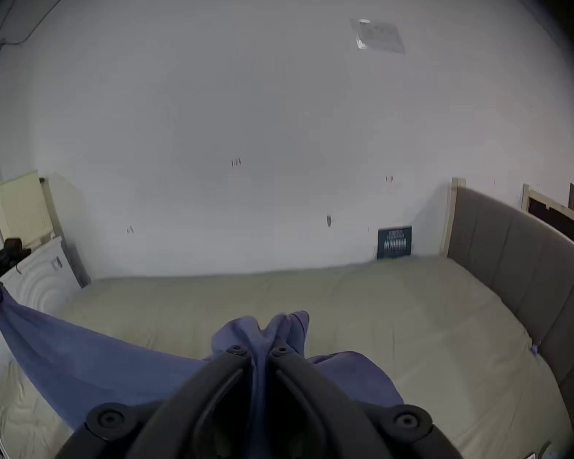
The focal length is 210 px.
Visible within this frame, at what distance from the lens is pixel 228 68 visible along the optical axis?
2.064 feet

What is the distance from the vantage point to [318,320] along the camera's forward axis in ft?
1.854

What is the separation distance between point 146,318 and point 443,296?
1.050 m

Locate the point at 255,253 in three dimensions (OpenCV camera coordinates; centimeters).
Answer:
(-13.5, 10.3, 89.4)

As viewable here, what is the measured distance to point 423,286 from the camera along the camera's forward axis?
0.617 m

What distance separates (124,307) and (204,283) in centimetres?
38.8

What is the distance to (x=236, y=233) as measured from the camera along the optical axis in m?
0.864

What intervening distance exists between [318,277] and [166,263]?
74.2cm

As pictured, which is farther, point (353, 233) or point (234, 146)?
point (353, 233)

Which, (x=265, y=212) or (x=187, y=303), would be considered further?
(x=265, y=212)

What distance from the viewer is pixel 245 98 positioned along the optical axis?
67.8 centimetres

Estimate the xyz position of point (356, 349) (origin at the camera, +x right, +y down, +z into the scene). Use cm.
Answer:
(18.3, 29.4, 44.6)

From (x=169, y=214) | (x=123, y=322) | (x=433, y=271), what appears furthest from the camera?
(x=169, y=214)

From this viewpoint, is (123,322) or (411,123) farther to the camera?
(411,123)

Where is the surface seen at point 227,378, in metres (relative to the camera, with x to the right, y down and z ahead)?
(-0.022, 0.058, 0.065)

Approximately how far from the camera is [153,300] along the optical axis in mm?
704

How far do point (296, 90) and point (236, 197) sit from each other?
19.09 inches

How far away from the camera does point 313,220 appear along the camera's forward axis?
84.5 cm

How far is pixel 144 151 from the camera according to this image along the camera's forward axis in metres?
0.730

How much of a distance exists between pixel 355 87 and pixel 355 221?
0.541 meters

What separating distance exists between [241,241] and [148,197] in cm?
48.7

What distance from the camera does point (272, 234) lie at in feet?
2.839

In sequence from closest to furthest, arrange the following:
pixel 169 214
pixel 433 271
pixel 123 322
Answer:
pixel 123 322
pixel 433 271
pixel 169 214
